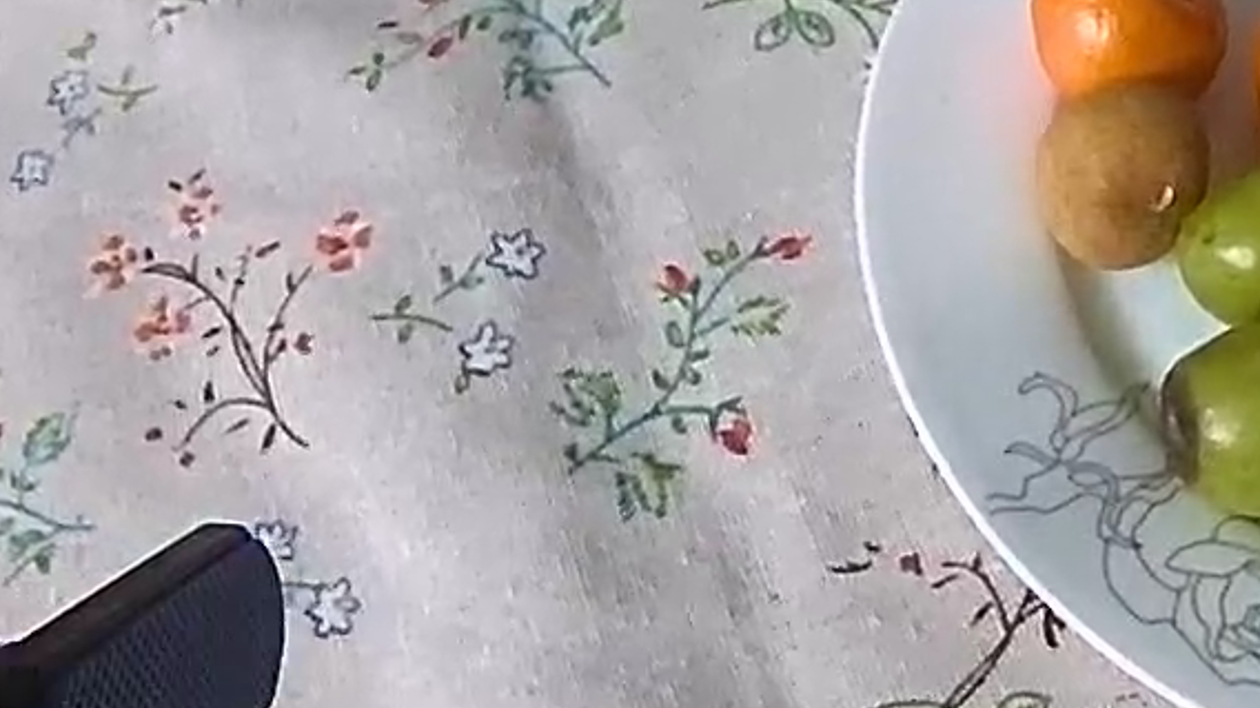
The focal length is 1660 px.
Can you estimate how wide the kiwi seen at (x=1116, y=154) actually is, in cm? 2.6 cm
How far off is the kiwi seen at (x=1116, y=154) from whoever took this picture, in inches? 9.4 in
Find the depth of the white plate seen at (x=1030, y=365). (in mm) 240 mm
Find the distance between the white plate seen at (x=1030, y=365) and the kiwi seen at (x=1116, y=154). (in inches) 1.3 in
